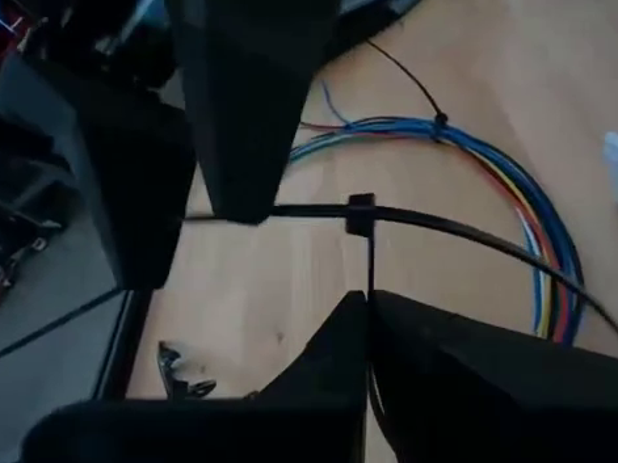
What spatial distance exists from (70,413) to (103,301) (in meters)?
2.635

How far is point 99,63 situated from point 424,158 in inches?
8.54

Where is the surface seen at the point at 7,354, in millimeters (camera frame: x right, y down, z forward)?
(-1905, 782, 2775)

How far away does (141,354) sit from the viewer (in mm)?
374

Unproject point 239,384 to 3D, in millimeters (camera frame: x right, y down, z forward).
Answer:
(-46, 102, 282)

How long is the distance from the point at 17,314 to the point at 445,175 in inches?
141.28

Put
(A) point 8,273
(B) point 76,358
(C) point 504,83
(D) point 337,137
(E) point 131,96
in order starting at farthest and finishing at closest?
(A) point 8,273, (B) point 76,358, (D) point 337,137, (C) point 504,83, (E) point 131,96

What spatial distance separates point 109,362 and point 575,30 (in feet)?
1.422

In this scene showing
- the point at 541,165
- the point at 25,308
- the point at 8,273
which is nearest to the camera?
the point at 541,165

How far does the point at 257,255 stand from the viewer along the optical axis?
0.351 meters

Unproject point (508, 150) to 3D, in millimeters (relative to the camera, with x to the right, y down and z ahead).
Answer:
(123, -50, 254)

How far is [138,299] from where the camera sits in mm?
407

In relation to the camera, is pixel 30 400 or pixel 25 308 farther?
pixel 25 308

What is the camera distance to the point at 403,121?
0.324 metres

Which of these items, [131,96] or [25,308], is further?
[25,308]

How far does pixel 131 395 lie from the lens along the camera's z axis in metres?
0.351

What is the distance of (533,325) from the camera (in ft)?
0.624

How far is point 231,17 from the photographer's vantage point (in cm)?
8.1

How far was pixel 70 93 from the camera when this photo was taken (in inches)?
4.76

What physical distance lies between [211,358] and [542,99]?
0.287m

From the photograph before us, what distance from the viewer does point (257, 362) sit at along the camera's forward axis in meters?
0.284

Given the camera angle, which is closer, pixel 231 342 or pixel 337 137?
pixel 231 342

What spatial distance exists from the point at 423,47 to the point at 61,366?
2.524 metres
